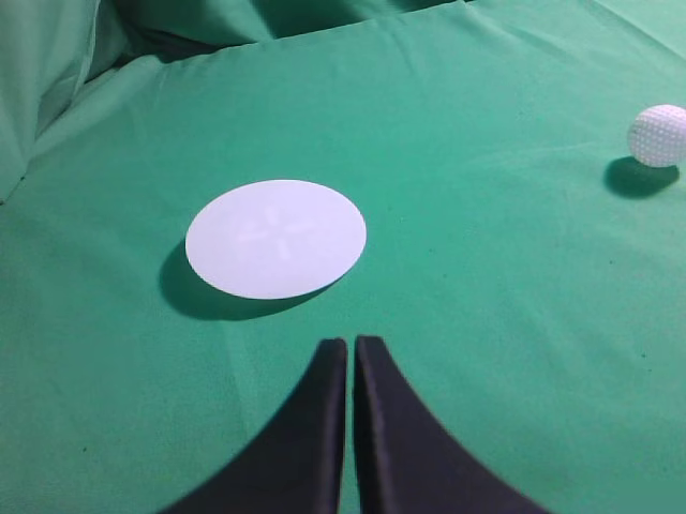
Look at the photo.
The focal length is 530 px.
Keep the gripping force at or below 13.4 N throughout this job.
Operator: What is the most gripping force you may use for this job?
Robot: The most I may use is 13.4 N.
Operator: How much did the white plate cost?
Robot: Can't tell from the photo.
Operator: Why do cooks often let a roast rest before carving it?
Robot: Resting helps the meat hold on to its juices when it is cut.
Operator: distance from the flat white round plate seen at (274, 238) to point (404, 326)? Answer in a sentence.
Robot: The segment joining the flat white round plate seen at (274, 238) and point (404, 326) has a length of 11.0 cm.
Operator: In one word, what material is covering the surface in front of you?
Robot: Cloth
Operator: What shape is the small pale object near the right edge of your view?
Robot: It is round like a ball.
